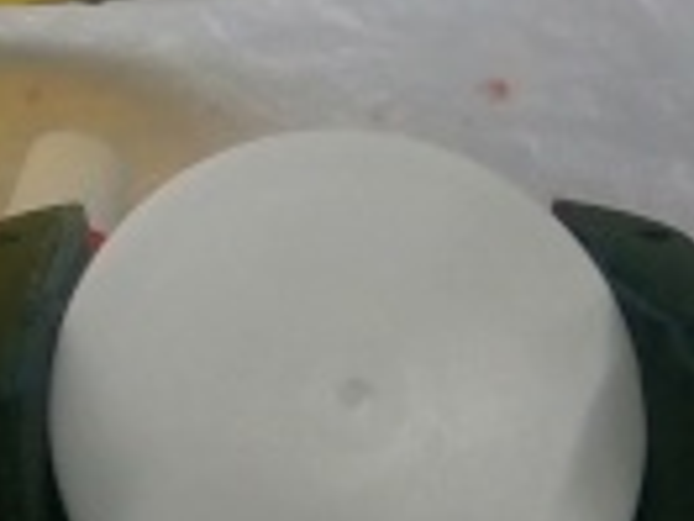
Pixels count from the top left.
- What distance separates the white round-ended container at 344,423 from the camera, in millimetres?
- 74mm or so.
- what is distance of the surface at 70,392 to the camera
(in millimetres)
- Its depth is about 75mm.
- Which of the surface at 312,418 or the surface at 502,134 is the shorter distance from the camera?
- The surface at 312,418 sits closer.
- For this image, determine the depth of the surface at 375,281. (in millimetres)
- Looks like 77mm.
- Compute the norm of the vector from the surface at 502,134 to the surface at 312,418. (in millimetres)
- Looks like 110mm.
